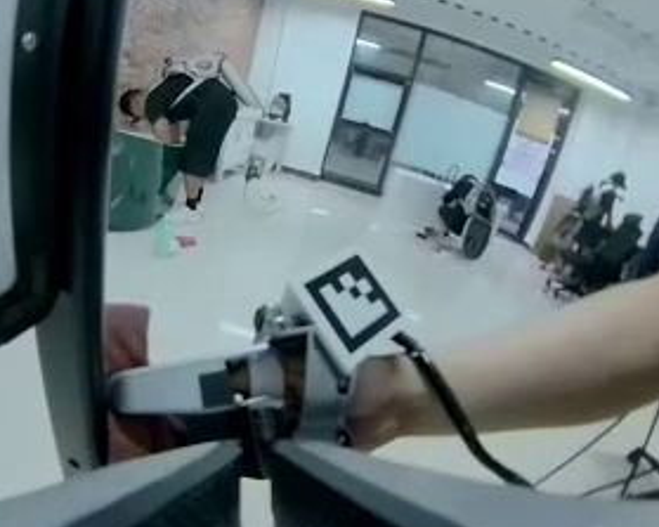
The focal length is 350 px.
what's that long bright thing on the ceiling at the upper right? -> it's a ceiling light.
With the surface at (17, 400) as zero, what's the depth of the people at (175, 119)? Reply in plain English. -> Estimated 1.23 m.
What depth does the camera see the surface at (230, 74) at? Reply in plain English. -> Roughly 1.94 m from the viewpoint.
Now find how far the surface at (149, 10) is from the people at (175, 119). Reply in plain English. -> Roughly 0.98 m.
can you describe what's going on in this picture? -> it's a bright room with a shiny pale floor, seen from a camera on a gripper. an arm reaches in from the right toward a device with a black and white marker on it. in the background someone in dark clothes is bending over a big green bin, and there are glass panels and chairs further back.
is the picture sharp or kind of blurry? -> kind of blurry
